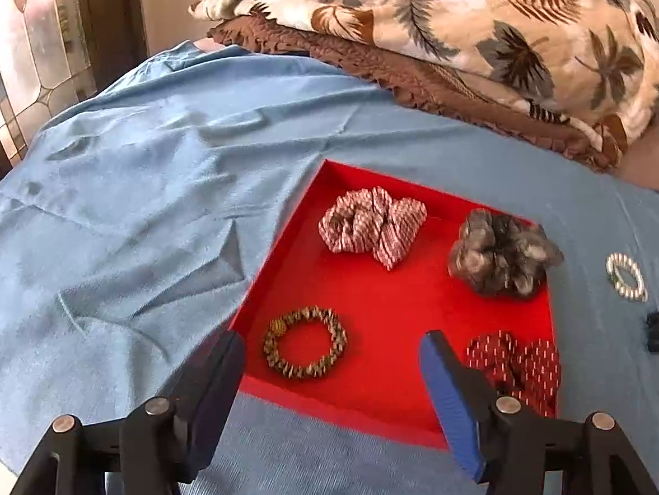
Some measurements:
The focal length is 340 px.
Leaving out the nearer of the brown throw at (421, 79) and the red-and-white striped scrunchie at (373, 226) to the camera, is the red-and-white striped scrunchie at (373, 226) the one left?
Answer: no
After exchanging the positions of the brown throw at (421, 79) and the red-and-white striped scrunchie at (373, 226), would the camera see the red-and-white striped scrunchie at (373, 226) as the nearer of the two?
Answer: no
Reading the image from right to left, which do you come to first, the red-and-white striped scrunchie at (373, 226) or the dark red dotted scrunchie at (519, 368)?
Answer: the dark red dotted scrunchie
Moving leftward in the image from the red-and-white striped scrunchie at (373, 226), is the gripper heading toward or away from the grey scrunchie at (502, 253)?
Answer: away from
